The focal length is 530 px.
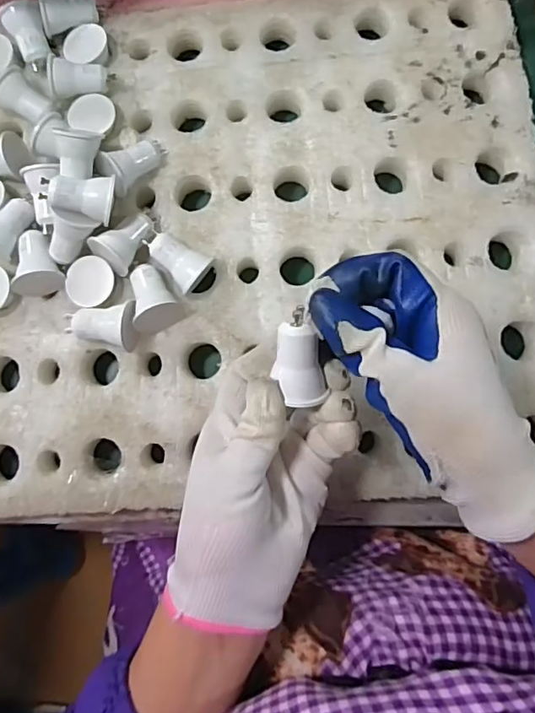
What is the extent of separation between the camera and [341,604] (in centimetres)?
34.3

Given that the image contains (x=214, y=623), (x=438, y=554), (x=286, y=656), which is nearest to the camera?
(x=214, y=623)

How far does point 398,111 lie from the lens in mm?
366

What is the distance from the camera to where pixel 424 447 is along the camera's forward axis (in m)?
0.261

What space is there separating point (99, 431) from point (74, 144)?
0.193m

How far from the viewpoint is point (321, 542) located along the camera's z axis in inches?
15.88

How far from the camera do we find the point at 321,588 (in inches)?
13.84

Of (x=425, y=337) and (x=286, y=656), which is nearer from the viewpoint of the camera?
(x=425, y=337)

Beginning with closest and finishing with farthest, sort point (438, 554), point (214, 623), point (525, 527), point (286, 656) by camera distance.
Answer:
point (525, 527) → point (214, 623) → point (286, 656) → point (438, 554)

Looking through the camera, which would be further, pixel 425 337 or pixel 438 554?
pixel 438 554

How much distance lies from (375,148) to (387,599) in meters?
0.288

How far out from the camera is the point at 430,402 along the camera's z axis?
257 millimetres

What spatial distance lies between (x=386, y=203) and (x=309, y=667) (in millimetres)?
288

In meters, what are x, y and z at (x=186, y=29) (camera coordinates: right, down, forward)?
(-0.063, -0.255, 0.374)

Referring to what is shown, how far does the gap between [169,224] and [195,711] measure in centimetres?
28.3

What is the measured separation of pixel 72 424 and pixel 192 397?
8.4cm

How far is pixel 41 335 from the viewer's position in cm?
36.9

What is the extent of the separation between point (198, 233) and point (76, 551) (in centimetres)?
89.9

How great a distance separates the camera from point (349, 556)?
40.2cm

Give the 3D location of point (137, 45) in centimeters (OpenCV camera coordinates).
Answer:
(-10.1, -24.2, 37.2)

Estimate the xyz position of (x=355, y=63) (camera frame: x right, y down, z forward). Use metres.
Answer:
(0.064, -0.218, 0.368)

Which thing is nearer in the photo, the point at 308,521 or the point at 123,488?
the point at 308,521

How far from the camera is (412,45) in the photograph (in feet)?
1.211
